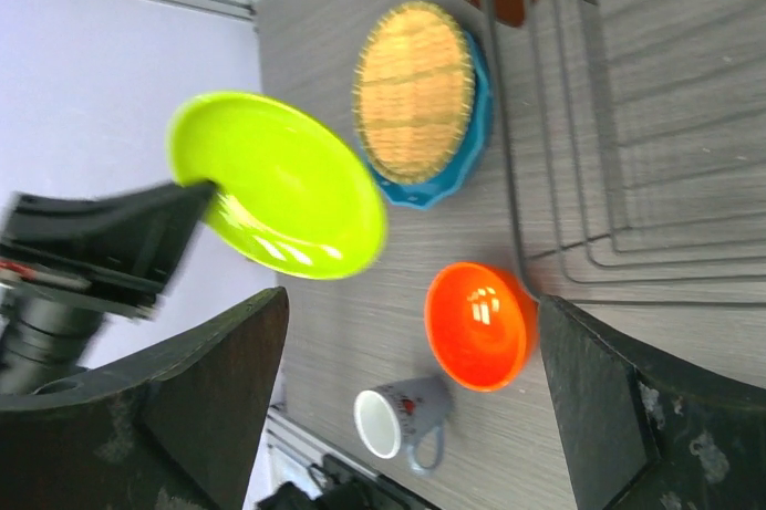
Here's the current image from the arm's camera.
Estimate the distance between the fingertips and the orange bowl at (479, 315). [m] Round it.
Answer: ~0.31 metres
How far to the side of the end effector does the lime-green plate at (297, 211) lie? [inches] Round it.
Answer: 3 inches to the left
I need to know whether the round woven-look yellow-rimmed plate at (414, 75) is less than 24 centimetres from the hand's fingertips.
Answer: no
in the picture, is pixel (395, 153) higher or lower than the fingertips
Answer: higher
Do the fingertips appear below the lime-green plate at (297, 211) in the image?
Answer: yes
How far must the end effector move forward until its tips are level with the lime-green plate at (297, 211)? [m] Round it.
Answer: ~0.15 metres
